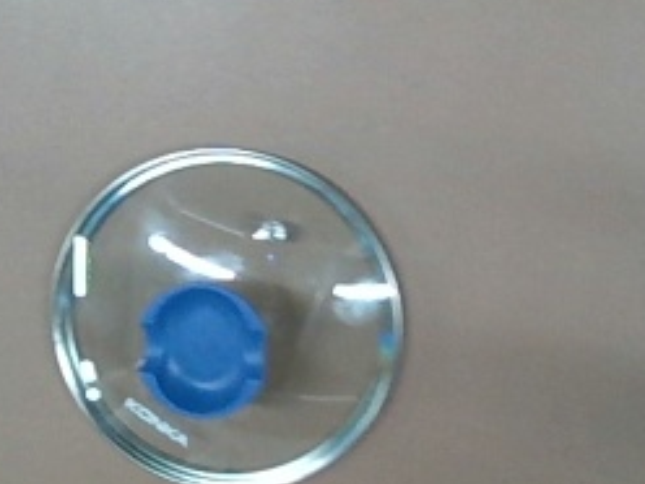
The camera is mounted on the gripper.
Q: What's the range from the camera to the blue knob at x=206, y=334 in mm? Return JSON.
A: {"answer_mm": 451}
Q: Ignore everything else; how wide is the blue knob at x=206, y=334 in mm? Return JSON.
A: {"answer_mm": 53}
